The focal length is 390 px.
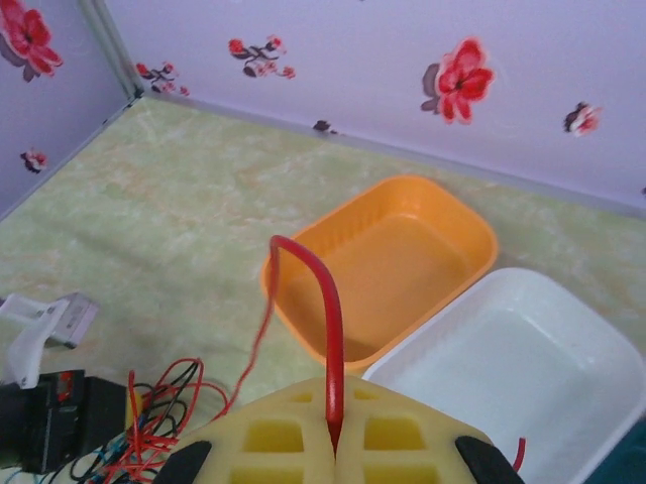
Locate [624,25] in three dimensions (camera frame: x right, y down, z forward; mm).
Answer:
(304, -221, 397)

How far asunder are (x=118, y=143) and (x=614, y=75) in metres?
0.70

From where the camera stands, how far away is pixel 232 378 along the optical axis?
41.5 centimetres

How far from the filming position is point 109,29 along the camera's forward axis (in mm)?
675

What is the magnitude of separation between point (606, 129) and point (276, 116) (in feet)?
1.59

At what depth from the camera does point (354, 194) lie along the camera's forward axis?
55.8 centimetres

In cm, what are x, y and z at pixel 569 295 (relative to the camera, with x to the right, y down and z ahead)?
(23.8, 5.2, 37.9)

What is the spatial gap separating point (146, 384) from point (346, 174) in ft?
1.23

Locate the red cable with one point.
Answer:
(330, 313)

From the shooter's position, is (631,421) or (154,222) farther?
(154,222)

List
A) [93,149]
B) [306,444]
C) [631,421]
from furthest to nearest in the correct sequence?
[93,149] > [631,421] > [306,444]

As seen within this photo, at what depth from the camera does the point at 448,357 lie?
413mm

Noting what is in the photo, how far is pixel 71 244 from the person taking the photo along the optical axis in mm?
532

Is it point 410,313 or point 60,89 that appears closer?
point 410,313

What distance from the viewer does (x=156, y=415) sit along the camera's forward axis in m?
0.40

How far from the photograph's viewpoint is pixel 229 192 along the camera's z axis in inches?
22.58

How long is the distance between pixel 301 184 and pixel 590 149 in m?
0.39

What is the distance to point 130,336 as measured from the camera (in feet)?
1.47
